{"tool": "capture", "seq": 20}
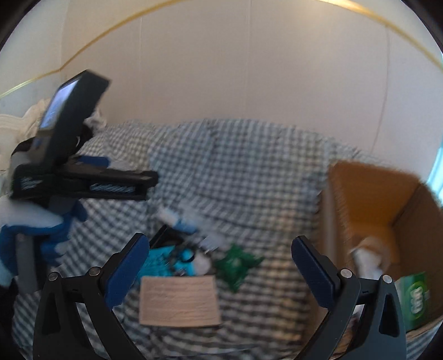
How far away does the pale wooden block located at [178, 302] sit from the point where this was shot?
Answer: Approx. 175 millimetres
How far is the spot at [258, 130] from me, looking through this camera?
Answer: Approx. 403 millimetres
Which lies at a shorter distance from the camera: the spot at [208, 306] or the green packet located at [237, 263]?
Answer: The spot at [208, 306]
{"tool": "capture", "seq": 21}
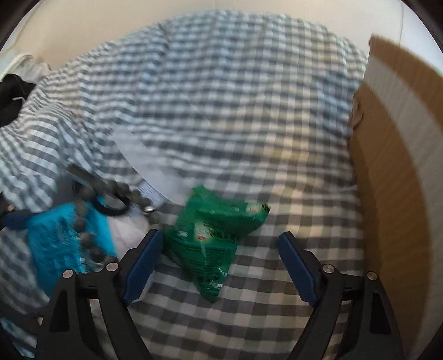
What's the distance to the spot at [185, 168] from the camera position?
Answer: Approx. 163 millimetres
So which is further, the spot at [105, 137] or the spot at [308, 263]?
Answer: The spot at [105, 137]
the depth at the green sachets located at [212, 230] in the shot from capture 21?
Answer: Approx. 109 millimetres
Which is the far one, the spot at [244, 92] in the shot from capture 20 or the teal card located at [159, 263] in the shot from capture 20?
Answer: The spot at [244, 92] in the shot from capture 20
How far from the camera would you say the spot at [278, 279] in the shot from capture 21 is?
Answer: Approx. 101 millimetres
